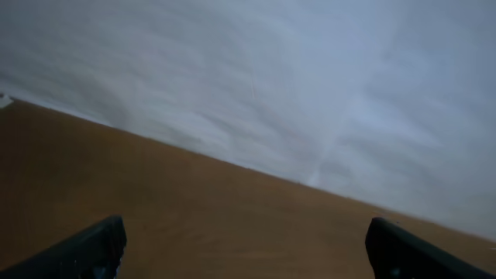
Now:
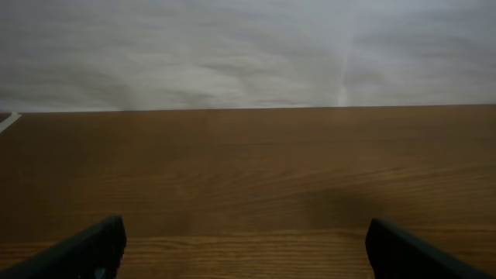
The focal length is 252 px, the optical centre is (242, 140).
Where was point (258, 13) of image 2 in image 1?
[264, 90]
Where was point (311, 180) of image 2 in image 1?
[261, 262]
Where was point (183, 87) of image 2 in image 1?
[177, 126]
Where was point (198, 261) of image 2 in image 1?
out of view
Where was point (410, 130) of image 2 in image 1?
[359, 231]
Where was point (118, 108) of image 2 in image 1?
[110, 123]
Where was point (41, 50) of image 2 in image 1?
[57, 53]
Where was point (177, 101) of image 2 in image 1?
[168, 136]
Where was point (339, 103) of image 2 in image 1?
[309, 183]
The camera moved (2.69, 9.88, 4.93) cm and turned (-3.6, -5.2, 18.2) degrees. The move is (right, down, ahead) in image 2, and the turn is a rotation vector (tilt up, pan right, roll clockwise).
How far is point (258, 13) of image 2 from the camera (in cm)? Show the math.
In image 1: (264, 90)
Lens distortion: small
Corrected for the turn = (264, 90) rotated by (3.6, 5.2, -18.2) degrees = (268, 65)
Parallax in y = 65 - 13 = 52 px
Pixels from centre = 65 - 140 = -75 px
Depth = (focal length × move down - pixels from centre × move ahead) / parallax = (252 × 9.88 - (-75) × 4.93) / 52 = (2489.76 - (-369.75)) / 52 = 2859.51 / 52 = 55.0 cm
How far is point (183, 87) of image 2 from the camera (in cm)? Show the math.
In image 1: (177, 126)
Lens distortion: small
Corrected for the turn = (177, 126) rotated by (3.6, 5.2, -18.2) degrees = (197, 128)
Parallax in y = 128 - 87 = 41 px
Pixels from centre = 128 - 140 = -12 px
Depth = (focal length × move down - pixels from centre × move ahead) / parallax = (252 × 9.88 - (-12) × 4.93) / 41 = (2489.76 - (-59.16)) / 41 = 2548.92 / 41 = 62.2 cm
